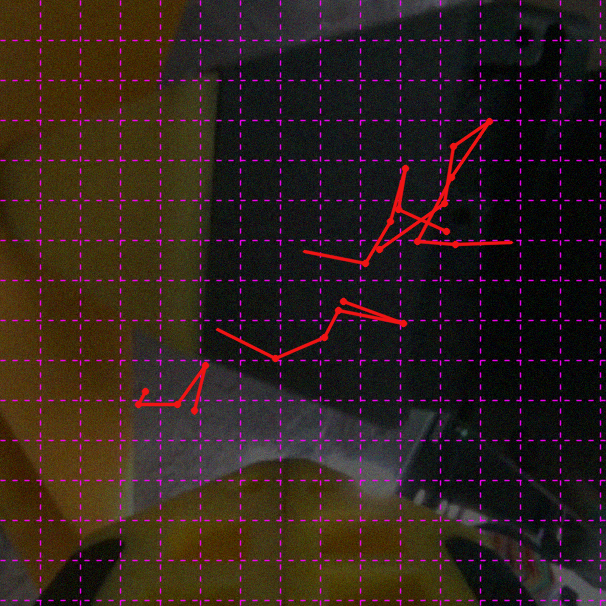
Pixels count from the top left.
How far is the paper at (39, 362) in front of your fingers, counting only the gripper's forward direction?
0.8 cm
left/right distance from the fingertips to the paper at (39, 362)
4.4 cm left
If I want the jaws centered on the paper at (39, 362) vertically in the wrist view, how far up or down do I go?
2.2 cm up
